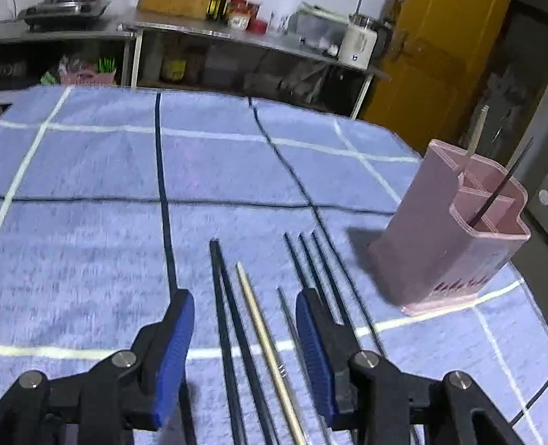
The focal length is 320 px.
Depth to the blue checked cloth @ (64, 253), please. Spell it out. Nine inches.
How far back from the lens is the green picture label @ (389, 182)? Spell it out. Not in frame.
Point to a wooden chopstick. (280, 379)
From this vantage point, how far off is the spot at (458, 173)? Spell it out. Nine inches.
Measured from the camera, is the spot at (339, 413) farther than the yellow door? Yes or no? No.
As seen in the photo, which lies farther from the camera: the spot at (57, 188) or the spot at (410, 42)? The spot at (410, 42).
The table stand steel counters @ (227, 35) and the spot at (253, 217): which of them is farther from the lens? The table stand steel counters @ (227, 35).
